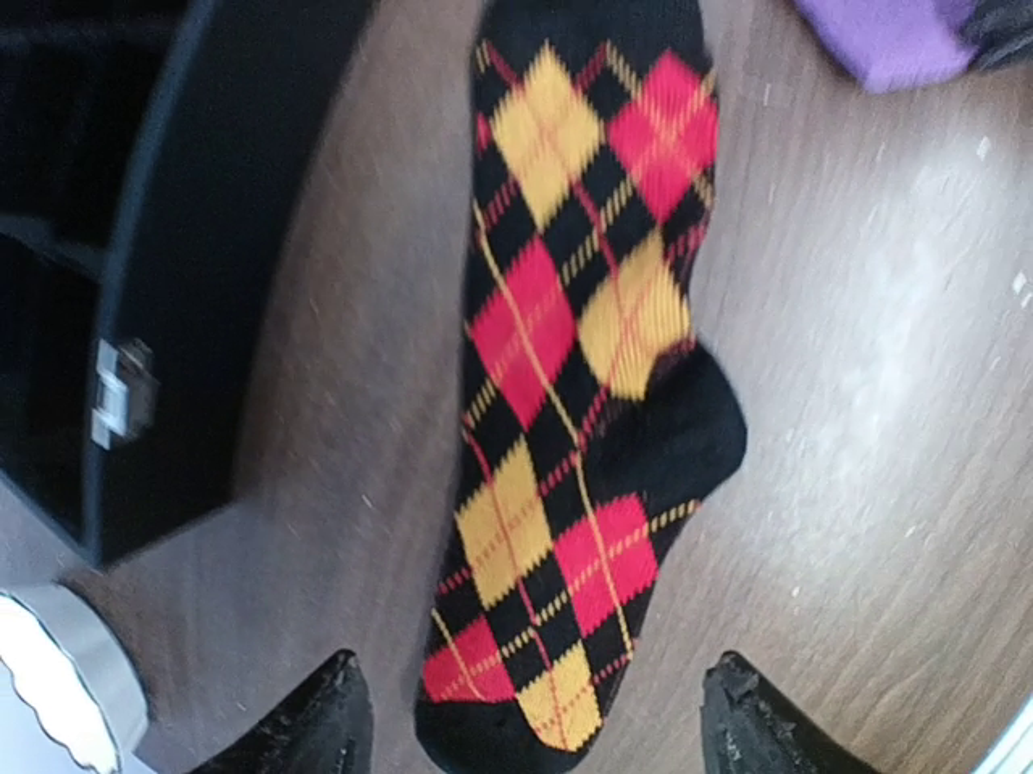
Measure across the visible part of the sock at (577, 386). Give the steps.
True span ≈ 8.8 cm
Endpoints: (463, 376), (735, 400)
Apparent span = √((735 - 463)² + (400 - 376)²) = 273 px
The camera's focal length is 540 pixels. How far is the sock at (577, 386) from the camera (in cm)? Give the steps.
Depth = focal length · true span / apparent span = 540 · 8.8 / 273 = 17.4 cm
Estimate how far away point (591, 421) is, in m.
0.17
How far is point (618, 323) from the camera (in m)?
0.16
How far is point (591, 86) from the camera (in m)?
0.15
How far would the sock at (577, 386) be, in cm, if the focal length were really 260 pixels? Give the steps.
Depth = focal length · true span / apparent span = 260 · 8.8 / 273 = 8.4 cm
